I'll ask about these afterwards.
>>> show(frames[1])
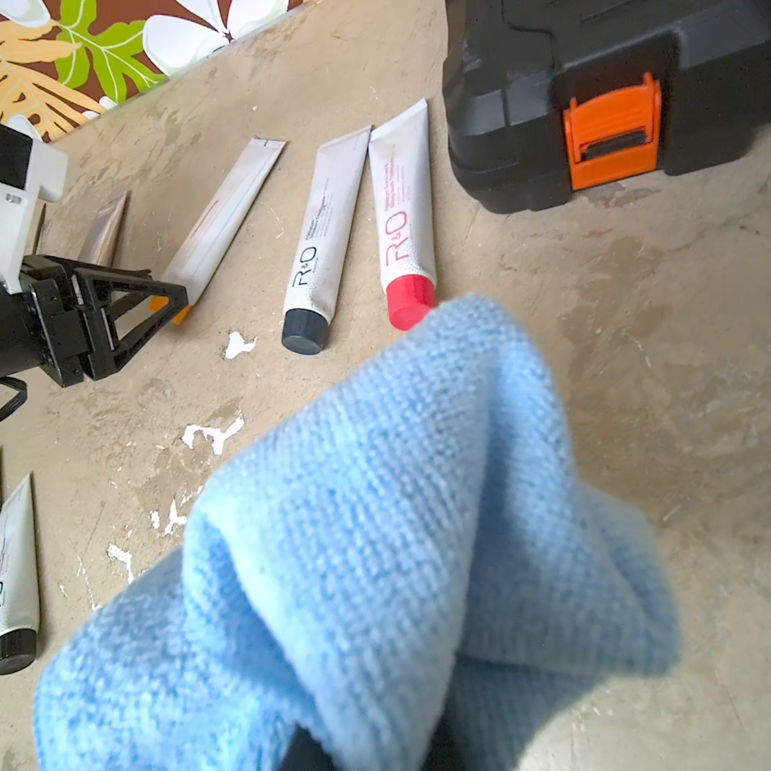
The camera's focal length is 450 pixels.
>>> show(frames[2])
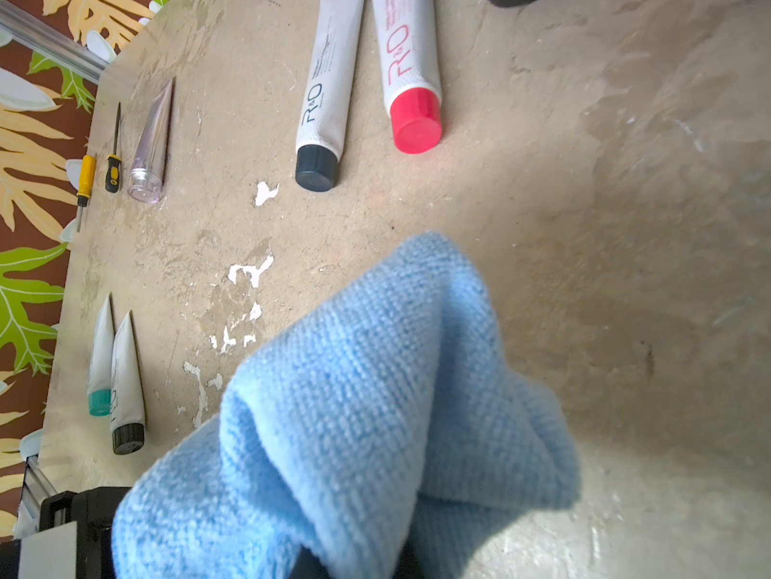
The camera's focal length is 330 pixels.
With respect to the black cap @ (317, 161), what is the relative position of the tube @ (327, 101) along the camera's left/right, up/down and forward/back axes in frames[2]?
Right: 0.2 inches, up: 1.6 inches, forward: 0.1 inches.

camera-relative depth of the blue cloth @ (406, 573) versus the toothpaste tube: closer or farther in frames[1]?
Closer.

